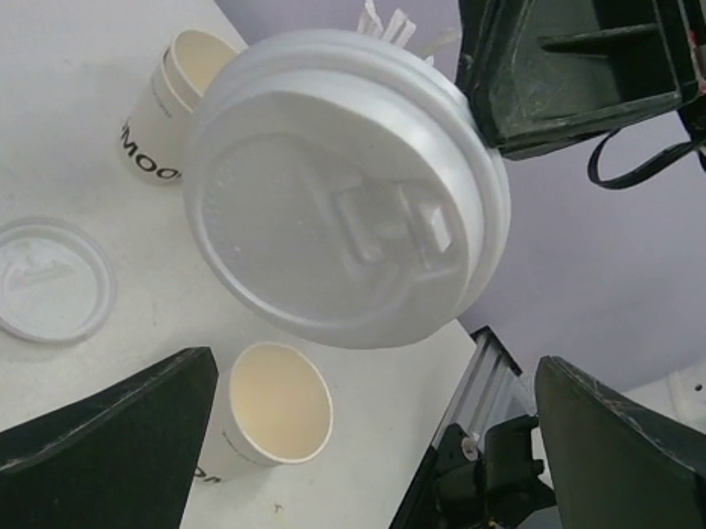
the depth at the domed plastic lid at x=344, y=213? It's roughly 0.145 meters from the lens.
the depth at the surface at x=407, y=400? It's roughly 0.678 meters from the lens.
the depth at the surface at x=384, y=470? It's roughly 0.601 meters from the lens.
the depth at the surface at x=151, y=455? It's roughly 0.114 meters from the lens.
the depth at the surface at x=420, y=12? It's roughly 0.727 meters from the lens.
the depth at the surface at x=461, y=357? It's roughly 0.800 meters from the lens.
